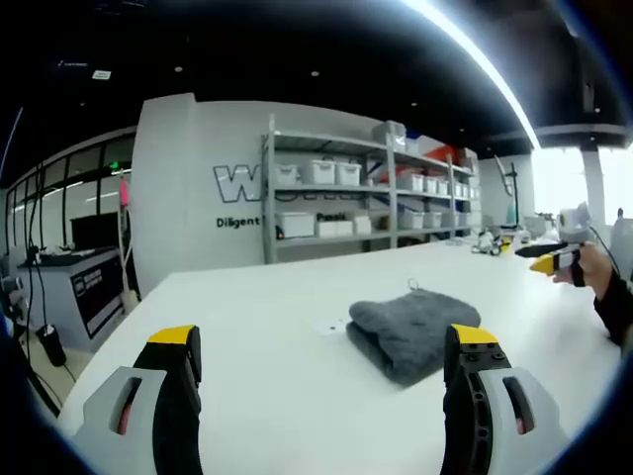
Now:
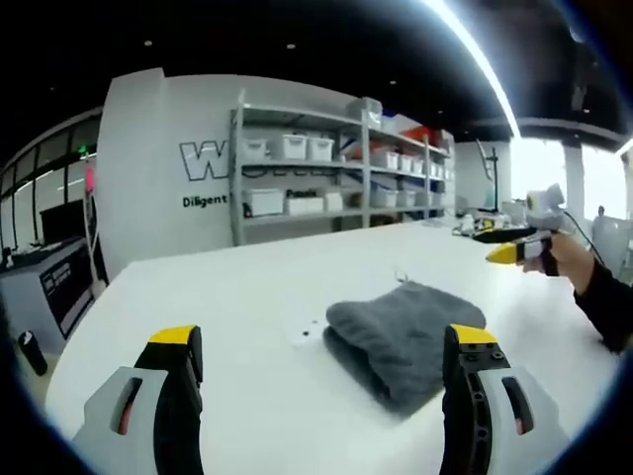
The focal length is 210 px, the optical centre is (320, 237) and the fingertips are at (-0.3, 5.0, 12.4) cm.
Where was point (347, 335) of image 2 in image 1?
[364, 324]
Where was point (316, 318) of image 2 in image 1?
[341, 317]
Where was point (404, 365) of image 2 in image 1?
[403, 342]
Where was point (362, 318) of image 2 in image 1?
[375, 310]
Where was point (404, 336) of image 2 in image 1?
[407, 324]
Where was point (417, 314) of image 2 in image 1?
[421, 311]
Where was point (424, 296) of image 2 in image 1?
[429, 299]
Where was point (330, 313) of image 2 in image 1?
[352, 309]
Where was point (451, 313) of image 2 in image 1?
[450, 311]
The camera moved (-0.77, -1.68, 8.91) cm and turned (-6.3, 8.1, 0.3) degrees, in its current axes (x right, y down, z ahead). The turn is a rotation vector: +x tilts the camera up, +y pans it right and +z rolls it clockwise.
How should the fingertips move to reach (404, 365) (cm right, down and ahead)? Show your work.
Same point in image 1: (403, 342)
Lens distortion: too large to triangulate
Depth ≈ 16.0 cm
Right of the camera ≈ 8.0 cm
Down from the camera ≈ 12.2 cm
Offset = (right, down, depth) - fingertips = (8.0, 12.2, 16.0) - (-0.3, 5.0, 12.4) = (8.3, 7.2, 3.6) cm
Between the fingers? no
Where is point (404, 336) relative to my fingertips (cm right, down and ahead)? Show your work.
Same point in image 1: (407, 324)
Lens distortion: significant, but it mostly cancels in the depth
Without the rotation = (407, 324) rotated by (6.3, -8.1, -0.3) degrees = (372, 294)
Disparity in y = 294 - 336 = -42 px
Pixels from centre = 294 - 237 = 57 px
Depth = (focal length · move down - pixels from centre · move ahead) / disparity = (210 · (-1.68) - 57 · 8.91) / (-42) = (-352.8 - 507.87) / (-42) = -860.67 / (-42) = 20.5 cm
Right of the camera ≈ 9.5 cm
Down from the camera ≈ 11.3 cm
Offset = (right, down, depth) - fingertips = (9.5, 11.3, 20.5) - (-0.3, 5.0, 12.4) = (9.8, 6.3, 8.1) cm
Between the fingers? no
